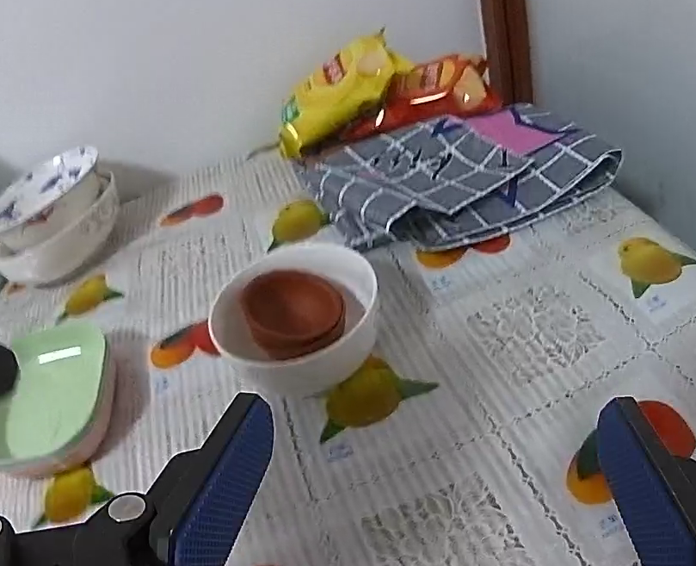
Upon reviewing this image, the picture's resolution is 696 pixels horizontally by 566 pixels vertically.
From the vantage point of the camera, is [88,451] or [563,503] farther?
[88,451]

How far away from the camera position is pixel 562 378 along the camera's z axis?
326mm

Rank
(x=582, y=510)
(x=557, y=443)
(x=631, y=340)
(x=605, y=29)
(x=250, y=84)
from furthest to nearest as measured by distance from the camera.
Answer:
(x=250, y=84), (x=605, y=29), (x=631, y=340), (x=557, y=443), (x=582, y=510)

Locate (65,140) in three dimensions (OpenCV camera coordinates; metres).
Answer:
(-0.405, -0.191, 0.654)

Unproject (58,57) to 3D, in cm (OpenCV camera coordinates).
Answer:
(-40.1, -29.0, 59.0)

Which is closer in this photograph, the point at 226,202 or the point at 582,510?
the point at 582,510

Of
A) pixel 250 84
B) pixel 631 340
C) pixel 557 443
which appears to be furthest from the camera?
pixel 250 84

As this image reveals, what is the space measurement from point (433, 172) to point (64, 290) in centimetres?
43.7

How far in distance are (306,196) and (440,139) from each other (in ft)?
0.532

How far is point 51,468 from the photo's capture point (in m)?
0.349

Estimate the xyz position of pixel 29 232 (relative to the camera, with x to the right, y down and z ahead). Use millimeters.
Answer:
(-365, -52, 522)

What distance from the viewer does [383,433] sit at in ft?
1.089

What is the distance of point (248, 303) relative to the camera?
14.46 inches

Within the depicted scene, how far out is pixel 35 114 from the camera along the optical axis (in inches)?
24.33

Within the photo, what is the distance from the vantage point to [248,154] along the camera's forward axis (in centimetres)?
71.9

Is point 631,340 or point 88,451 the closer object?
point 631,340

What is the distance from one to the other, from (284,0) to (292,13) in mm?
22

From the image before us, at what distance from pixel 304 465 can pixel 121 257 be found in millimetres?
368

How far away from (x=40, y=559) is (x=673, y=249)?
45.2 centimetres

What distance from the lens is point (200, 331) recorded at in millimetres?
448

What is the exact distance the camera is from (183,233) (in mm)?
586

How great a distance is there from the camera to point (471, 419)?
322 millimetres
